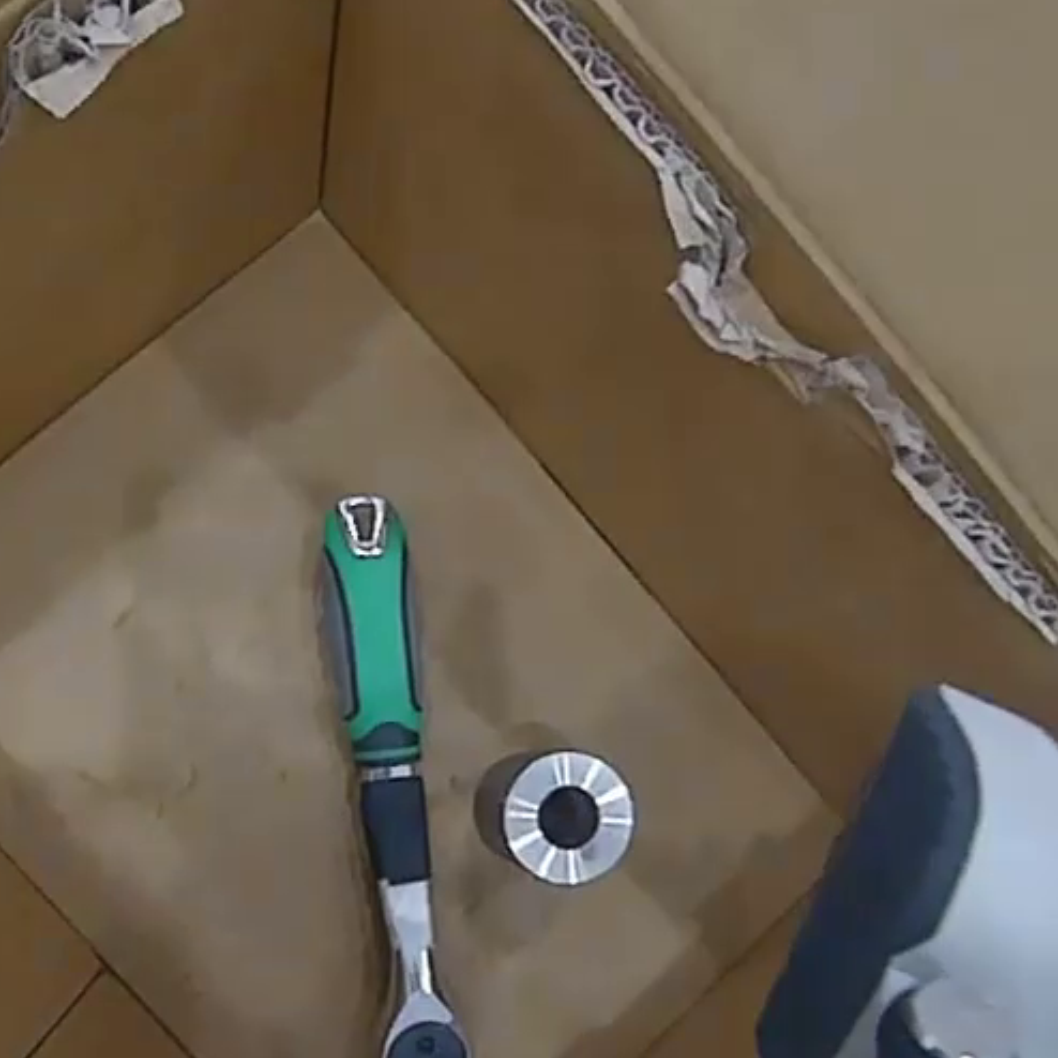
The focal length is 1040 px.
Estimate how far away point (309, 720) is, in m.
0.340
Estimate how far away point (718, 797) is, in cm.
35.8
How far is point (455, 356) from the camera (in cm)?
34.4
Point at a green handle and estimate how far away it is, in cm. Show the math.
Location: (365, 534)
Endpoints: (360, 498), (380, 765)
Apparent size = sqrt((380 - 360)^2 + (765 - 498)^2) = 268 px
Physical size: about 8.5 cm
Distance = focal length * physical size / apparent size = 1040 * 8.5 / 268 = 33.0 cm
